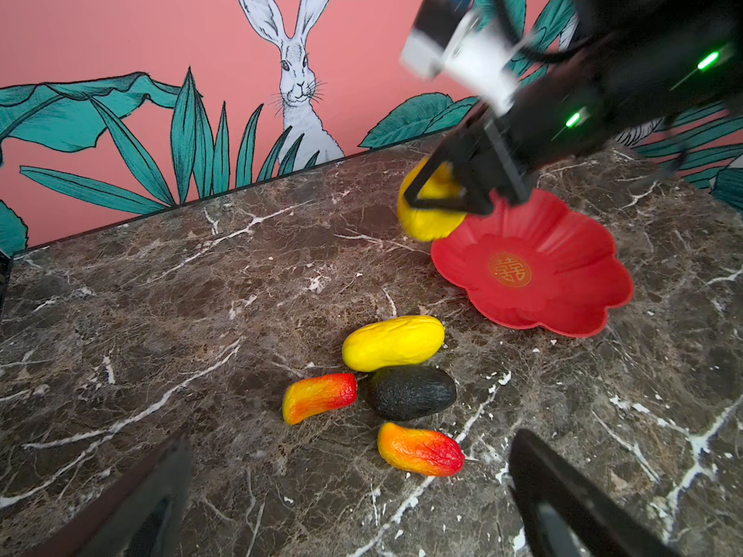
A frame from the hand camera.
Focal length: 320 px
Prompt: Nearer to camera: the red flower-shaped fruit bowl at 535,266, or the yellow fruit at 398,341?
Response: The yellow fruit, I think.

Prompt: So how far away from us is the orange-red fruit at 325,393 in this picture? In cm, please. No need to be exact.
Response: About 33 centimeters.

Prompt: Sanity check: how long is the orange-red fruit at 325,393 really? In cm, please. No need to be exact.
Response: 8 centimeters.

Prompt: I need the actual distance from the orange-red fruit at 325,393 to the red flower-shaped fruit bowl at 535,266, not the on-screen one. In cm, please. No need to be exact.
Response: It's about 34 centimeters.

